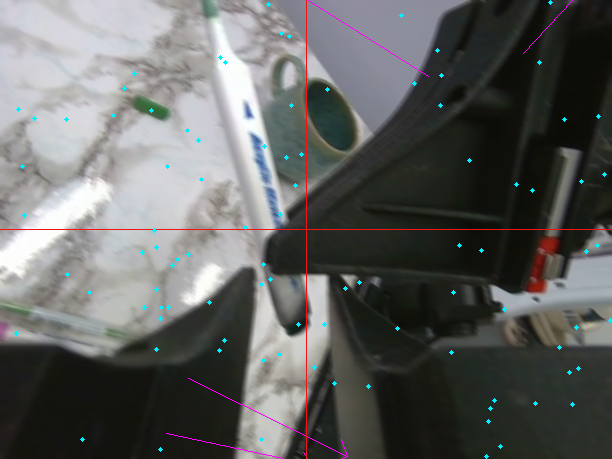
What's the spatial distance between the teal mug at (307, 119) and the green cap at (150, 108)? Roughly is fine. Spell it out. one hundred fifty-two millimetres
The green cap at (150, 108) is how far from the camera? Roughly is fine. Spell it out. three hundred fifty-one millimetres
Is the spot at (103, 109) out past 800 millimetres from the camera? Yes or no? no
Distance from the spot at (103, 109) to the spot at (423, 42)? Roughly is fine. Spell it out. four hundred fifty-nine millimetres
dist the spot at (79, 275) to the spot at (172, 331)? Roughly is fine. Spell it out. two hundred thirty-eight millimetres
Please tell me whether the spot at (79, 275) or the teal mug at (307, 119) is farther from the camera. the teal mug at (307, 119)
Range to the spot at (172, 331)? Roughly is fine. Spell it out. eighty-eight millimetres
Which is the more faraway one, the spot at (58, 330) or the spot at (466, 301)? the spot at (466, 301)
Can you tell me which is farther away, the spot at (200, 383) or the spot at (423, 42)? the spot at (423, 42)
